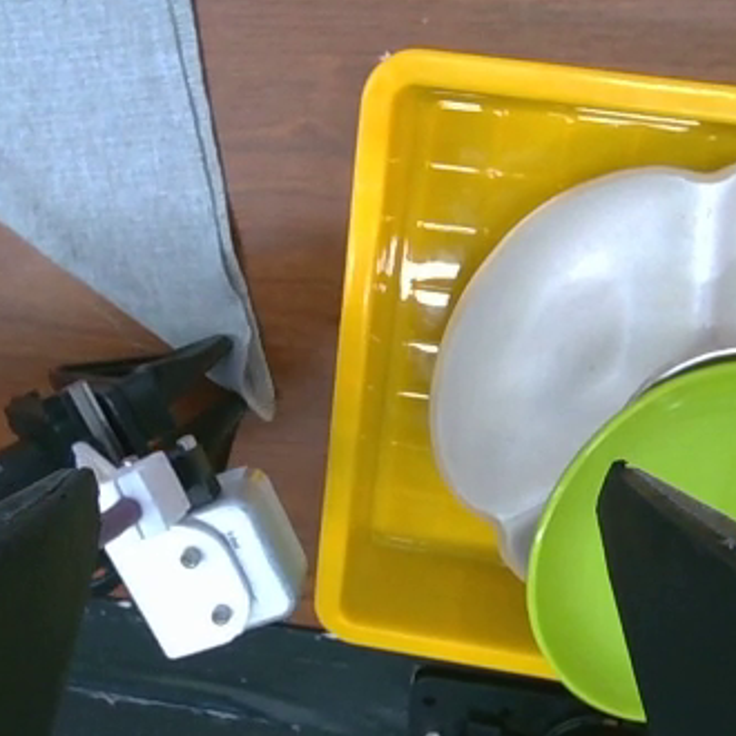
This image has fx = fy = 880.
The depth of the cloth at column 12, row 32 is 379 mm.
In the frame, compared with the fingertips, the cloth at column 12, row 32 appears higher.
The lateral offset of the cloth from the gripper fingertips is 148 mm to the left.
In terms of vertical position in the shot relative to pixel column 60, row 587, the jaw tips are further up.
